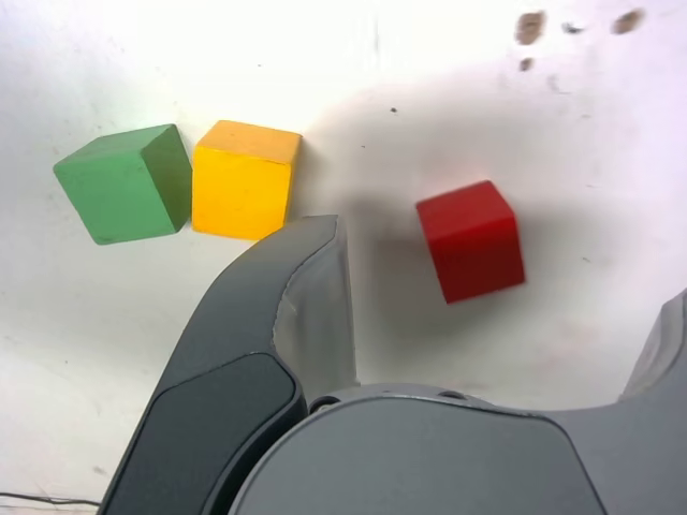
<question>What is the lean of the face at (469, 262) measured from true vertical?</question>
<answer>87°.</answer>
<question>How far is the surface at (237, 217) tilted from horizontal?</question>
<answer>1°.</answer>
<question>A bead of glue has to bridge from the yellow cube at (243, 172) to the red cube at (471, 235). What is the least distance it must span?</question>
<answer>6 cm.</answer>
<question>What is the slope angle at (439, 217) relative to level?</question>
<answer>88°.</answer>
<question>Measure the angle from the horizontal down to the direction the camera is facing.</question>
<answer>57°.</answer>
